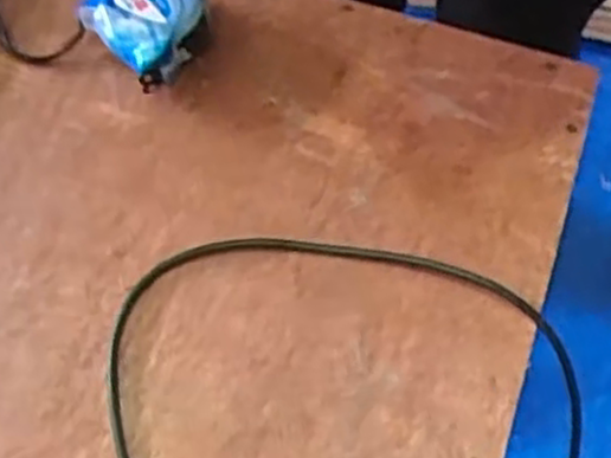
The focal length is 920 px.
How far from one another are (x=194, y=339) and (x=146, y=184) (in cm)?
11.5

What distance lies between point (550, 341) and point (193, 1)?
329mm

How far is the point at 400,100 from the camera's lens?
0.654 metres

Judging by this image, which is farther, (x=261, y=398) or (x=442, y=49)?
(x=442, y=49)

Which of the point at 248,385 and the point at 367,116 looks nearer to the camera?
the point at 248,385

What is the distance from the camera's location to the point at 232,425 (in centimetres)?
54.9

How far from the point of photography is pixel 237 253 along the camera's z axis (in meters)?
0.602

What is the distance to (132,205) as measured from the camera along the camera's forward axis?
617 millimetres

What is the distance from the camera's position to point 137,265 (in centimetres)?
60.2

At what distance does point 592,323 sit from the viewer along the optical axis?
1.309m

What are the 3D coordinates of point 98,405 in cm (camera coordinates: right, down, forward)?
(-12.5, 10.7, 56.4)

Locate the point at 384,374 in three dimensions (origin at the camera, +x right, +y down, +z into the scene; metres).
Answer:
(0.049, 0.090, 0.568)

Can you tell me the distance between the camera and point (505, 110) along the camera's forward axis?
65.4cm

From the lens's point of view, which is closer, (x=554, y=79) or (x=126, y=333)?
(x=126, y=333)

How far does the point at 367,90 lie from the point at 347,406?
0.230 m

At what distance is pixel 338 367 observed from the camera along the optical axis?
0.570 m

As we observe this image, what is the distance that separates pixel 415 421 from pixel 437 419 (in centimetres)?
1.4

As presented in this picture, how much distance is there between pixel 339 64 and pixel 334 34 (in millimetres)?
27

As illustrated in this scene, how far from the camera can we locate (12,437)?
55.5 centimetres

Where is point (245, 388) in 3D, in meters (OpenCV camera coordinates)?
(-0.036, 0.097, 0.561)

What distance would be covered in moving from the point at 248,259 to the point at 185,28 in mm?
165
